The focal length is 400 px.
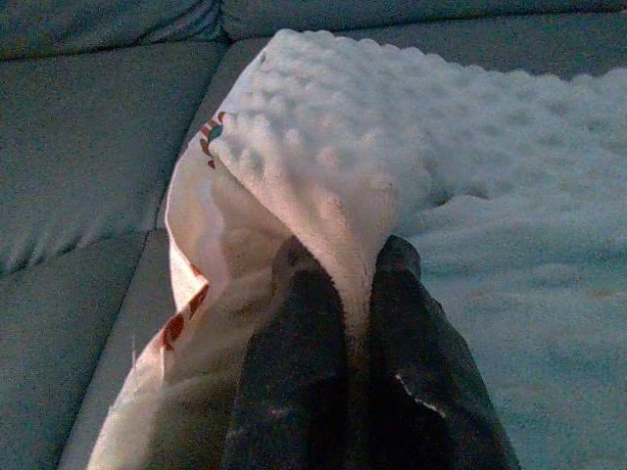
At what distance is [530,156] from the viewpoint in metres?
0.138

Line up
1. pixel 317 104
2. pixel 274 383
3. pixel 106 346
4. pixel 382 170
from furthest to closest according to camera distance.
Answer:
pixel 106 346
pixel 317 104
pixel 382 170
pixel 274 383

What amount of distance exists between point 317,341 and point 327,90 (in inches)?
4.41

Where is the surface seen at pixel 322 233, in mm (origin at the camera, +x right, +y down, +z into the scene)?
(1, 0, 80)

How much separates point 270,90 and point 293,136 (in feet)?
0.143

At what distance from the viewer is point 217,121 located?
0.438 ft

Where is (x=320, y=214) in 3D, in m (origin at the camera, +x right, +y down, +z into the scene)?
(0.001, -0.004, 0.085)

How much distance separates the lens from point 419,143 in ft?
0.439

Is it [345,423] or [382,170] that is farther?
[382,170]

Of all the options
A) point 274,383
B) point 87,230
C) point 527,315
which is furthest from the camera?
point 87,230

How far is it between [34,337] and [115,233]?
8.1cm

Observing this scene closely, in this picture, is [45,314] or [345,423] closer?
[345,423]

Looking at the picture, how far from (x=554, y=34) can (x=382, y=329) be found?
401mm

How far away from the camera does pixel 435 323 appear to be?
2.44 inches

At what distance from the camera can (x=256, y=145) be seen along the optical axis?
0.386 ft

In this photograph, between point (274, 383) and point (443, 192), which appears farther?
point (443, 192)

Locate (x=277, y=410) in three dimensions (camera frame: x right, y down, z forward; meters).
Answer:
(-0.005, 0.024, 0.054)

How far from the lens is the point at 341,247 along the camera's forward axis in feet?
0.250

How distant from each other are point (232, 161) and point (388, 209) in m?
0.051

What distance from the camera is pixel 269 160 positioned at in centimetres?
11.1

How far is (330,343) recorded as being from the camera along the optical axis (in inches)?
2.37

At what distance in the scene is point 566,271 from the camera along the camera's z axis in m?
0.099

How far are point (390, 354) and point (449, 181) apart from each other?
0.277ft
